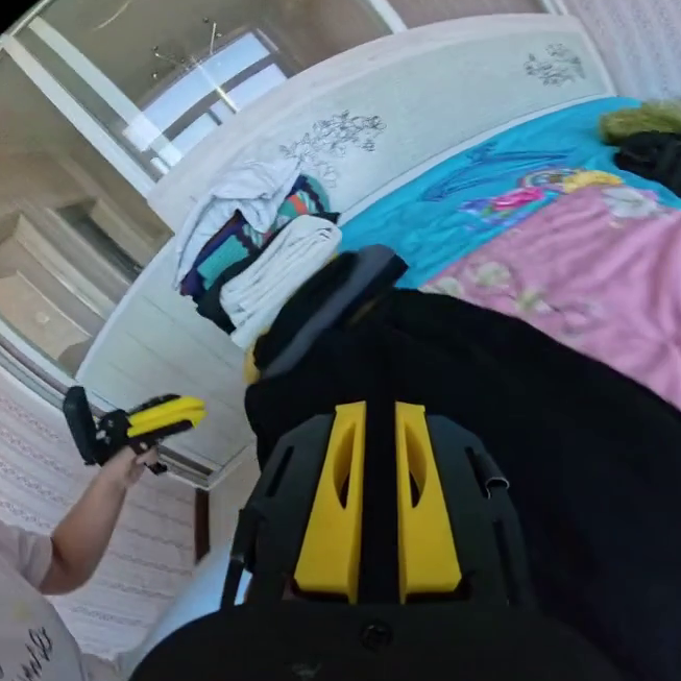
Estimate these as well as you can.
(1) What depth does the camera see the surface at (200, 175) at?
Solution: 886 millimetres
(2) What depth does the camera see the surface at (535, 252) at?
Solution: 436 millimetres
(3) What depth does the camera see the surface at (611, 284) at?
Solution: 300 millimetres
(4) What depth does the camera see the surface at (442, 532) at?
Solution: 57 millimetres
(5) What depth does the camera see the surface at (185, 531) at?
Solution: 1314 millimetres
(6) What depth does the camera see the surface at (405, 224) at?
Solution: 811 millimetres
